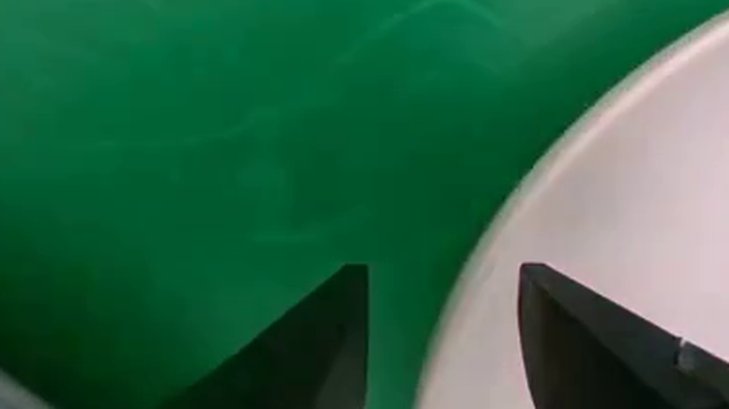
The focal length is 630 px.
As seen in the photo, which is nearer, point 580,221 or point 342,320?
point 342,320

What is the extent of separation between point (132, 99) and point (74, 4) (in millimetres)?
19

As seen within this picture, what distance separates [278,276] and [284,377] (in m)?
0.060

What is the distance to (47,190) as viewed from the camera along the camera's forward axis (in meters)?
0.121

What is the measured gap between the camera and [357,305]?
0.091m

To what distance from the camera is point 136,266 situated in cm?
12.5

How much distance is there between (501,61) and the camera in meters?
0.115

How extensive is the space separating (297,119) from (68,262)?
2.08 inches

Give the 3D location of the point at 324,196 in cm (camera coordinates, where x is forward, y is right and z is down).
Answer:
(12.1, -0.8, -0.2)

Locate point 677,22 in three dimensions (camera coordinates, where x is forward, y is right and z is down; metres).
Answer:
(0.113, 0.058, -0.034)

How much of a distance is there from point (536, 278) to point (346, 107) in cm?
4.6

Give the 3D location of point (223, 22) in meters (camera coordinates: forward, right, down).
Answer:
(0.114, -0.026, -0.033)

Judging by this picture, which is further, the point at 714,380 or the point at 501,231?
the point at 501,231

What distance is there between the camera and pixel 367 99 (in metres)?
0.117

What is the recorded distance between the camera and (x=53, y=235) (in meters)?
0.123

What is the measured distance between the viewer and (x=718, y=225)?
115 millimetres

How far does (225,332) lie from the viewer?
0.129 meters

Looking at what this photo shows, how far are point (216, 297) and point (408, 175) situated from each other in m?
0.046

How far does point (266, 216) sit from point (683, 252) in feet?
0.261

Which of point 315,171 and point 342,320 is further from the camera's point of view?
point 315,171

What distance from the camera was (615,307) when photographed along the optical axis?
0.086 m
